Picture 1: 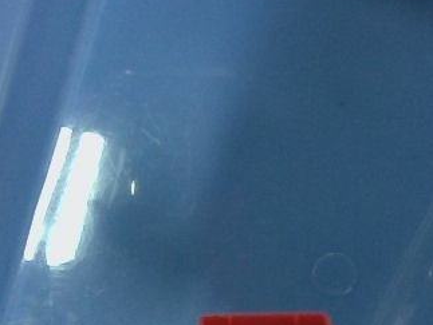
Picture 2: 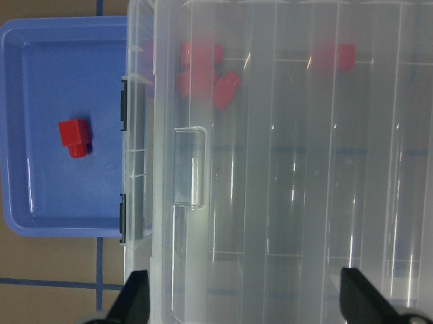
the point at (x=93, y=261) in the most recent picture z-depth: 0.514m
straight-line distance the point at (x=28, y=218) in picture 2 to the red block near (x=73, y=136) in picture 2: 0.160m
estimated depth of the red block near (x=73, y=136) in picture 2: 0.468m
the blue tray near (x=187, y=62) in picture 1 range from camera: 0.206m
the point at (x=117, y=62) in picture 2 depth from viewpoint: 0.487m
